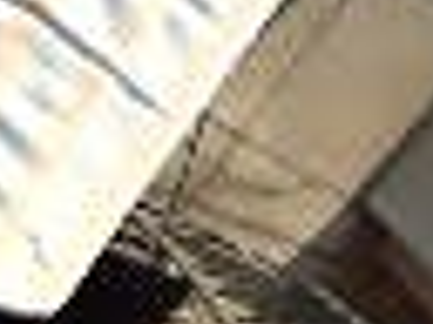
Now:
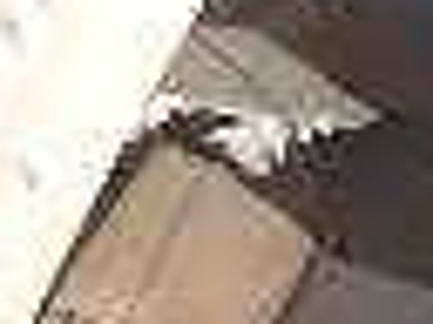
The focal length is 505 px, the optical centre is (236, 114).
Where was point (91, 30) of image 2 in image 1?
out of view
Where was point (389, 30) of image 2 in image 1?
out of view
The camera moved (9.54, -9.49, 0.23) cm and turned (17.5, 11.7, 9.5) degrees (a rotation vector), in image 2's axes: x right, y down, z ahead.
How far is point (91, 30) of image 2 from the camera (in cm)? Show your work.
In image 1: out of view, so can't triangulate
Depth by eye: about 37.3 cm
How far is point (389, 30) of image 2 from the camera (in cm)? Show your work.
In image 1: out of view, so can't triangulate
Depth by eye: about 51.8 cm
